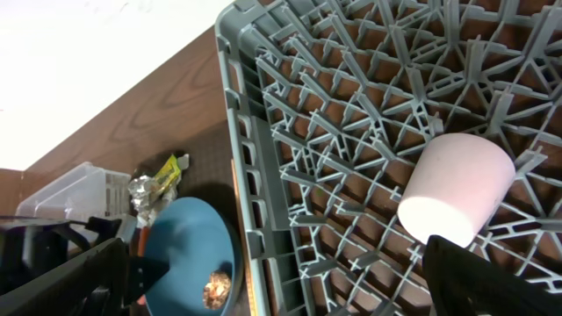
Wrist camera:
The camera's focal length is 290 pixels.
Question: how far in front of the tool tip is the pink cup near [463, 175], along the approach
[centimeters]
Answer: 12.8 cm.

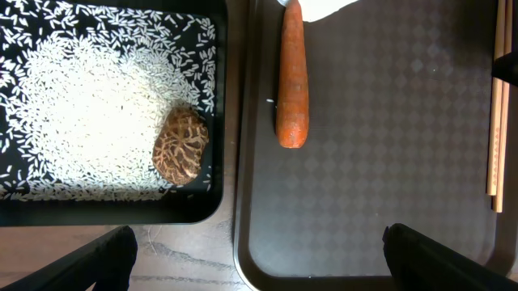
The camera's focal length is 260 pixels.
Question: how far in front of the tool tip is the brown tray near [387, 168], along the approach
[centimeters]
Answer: 15.8 cm.

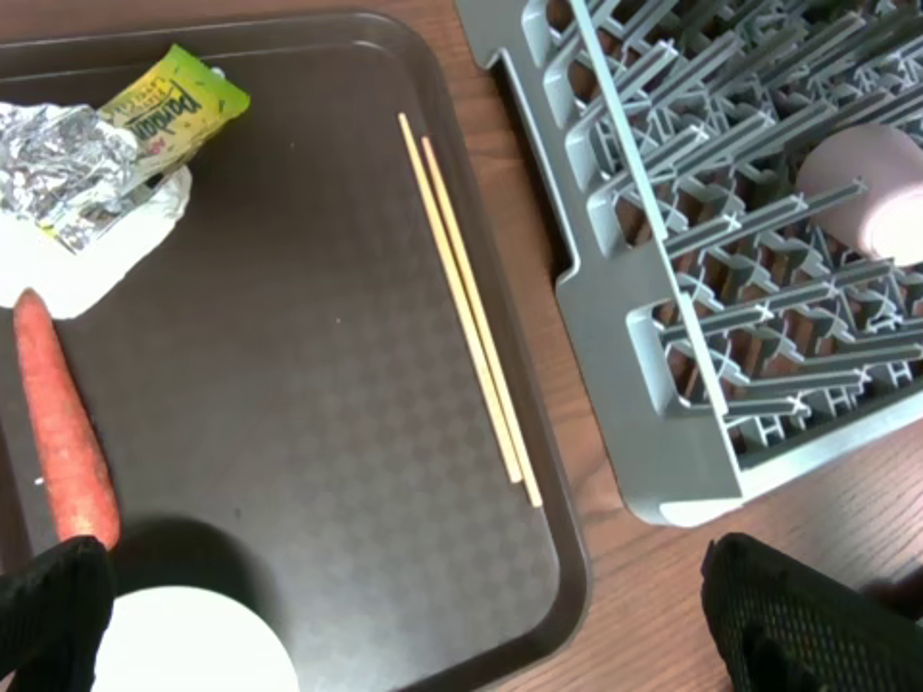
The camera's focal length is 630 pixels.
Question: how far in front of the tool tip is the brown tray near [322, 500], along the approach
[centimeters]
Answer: 20.5 cm.

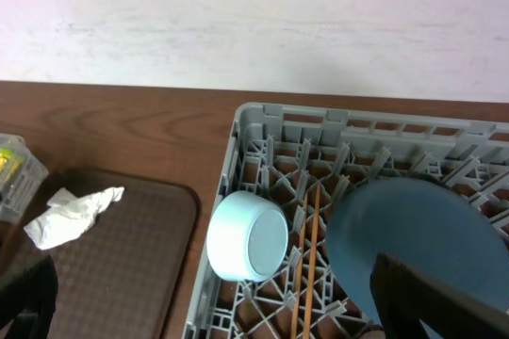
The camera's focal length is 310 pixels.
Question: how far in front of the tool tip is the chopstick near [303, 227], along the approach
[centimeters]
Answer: 30.4 cm.

